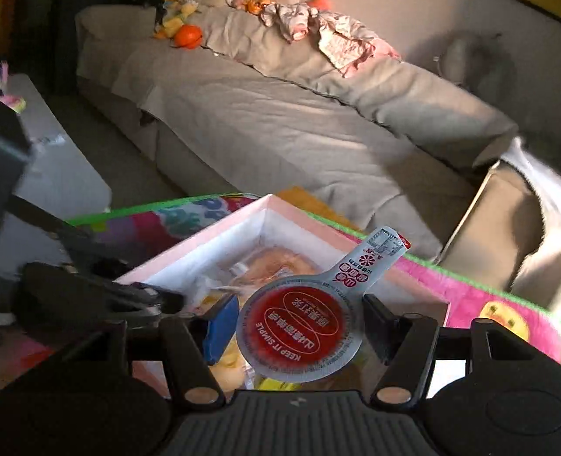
straight-line distance the surface at (113,114) to the surface at (455,110) (centimetres) ... 153.7
nearer item, the surface at (455,110) vs the surface at (239,40) ... surface at (455,110)
the surface at (431,299) depth (from camera) (centimetres) ... 25.9
camera-to-surface at (322,373) distance (centimetres) ... 11.1
the surface at (165,70) camera distance (centimetres) ... 114.9
nearest to cam (the surface at (505,135)|the surface at (113,114)) ... surface at (505,135)
